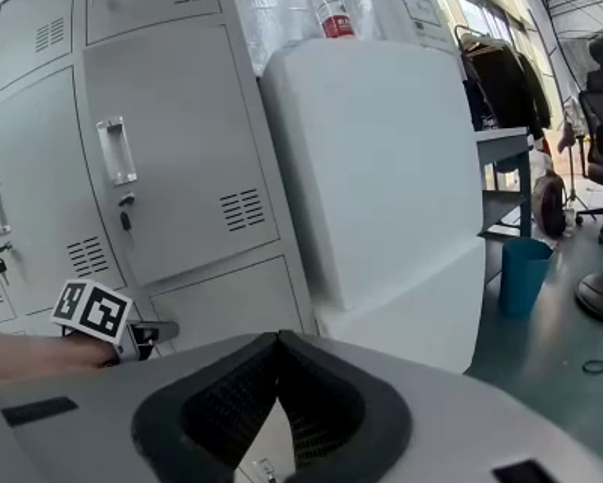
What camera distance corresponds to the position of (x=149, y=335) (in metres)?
0.291

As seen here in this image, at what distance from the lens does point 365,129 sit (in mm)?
371

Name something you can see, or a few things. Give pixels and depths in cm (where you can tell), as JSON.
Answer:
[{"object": "blue bin", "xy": [525, 275]}, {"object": "low locker door", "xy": [229, 298], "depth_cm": 41.0}, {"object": "tall white cabinet", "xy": [383, 184], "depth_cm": 40.9}]

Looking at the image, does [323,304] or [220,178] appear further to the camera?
[323,304]

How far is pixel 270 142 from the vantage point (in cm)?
37.4

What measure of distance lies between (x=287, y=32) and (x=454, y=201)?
56.4 cm

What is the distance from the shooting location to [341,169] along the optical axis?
36.9 cm

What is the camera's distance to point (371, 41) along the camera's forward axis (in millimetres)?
340

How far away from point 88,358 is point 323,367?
0.304 metres

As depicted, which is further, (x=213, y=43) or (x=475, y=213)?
(x=475, y=213)

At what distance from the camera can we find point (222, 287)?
400mm

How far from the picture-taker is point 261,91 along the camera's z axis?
364 millimetres

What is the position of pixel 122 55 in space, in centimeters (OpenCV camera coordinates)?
(-29.7, -31.2, 24.2)

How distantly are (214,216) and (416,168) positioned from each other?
40.4 cm

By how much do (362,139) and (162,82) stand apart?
14.05 inches

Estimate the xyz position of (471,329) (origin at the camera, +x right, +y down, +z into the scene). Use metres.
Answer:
(0.531, 0.281, 0.620)

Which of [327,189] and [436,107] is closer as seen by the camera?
[327,189]

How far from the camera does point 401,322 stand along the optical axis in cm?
48.0
